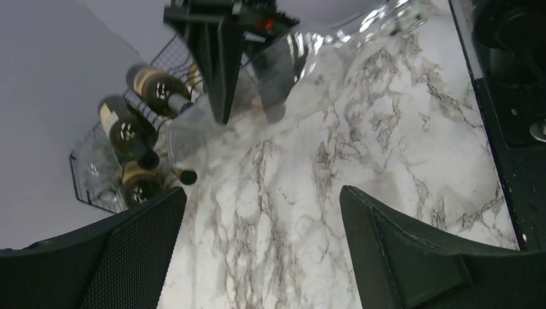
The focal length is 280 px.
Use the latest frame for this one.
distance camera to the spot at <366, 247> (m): 0.112
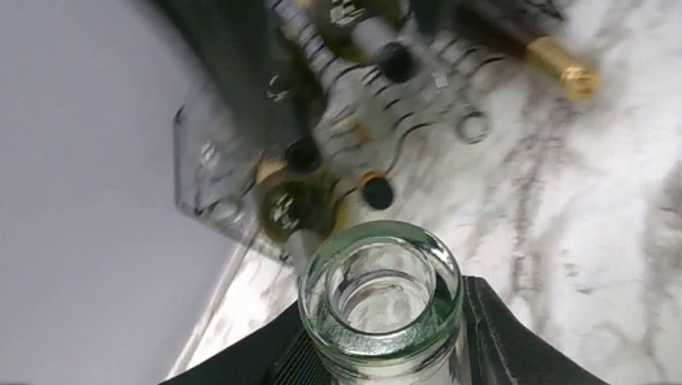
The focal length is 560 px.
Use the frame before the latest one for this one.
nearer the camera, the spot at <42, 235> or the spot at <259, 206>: spot at <259, 206>
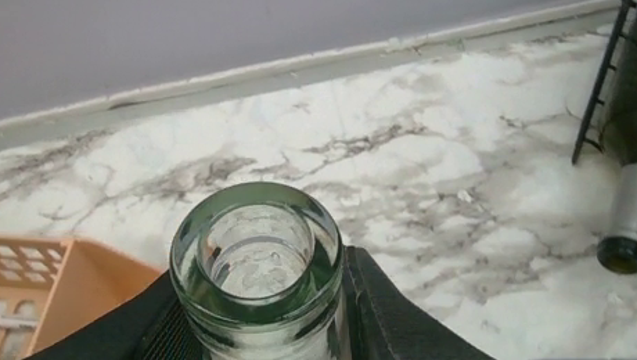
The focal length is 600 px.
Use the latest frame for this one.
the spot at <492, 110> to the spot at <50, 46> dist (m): 0.377
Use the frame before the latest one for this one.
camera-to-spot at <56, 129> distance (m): 0.632
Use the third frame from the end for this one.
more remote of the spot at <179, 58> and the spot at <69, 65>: spot at <179, 58>
